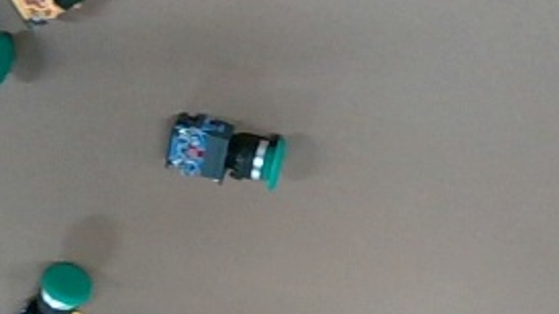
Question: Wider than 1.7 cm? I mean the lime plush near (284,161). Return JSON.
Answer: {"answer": null}

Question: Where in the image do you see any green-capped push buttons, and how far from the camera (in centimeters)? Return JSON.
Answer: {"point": [227, 151], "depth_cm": 55}

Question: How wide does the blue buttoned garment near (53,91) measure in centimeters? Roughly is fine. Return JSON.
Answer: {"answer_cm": null}

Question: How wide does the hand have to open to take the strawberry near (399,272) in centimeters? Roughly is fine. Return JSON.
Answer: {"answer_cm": null}

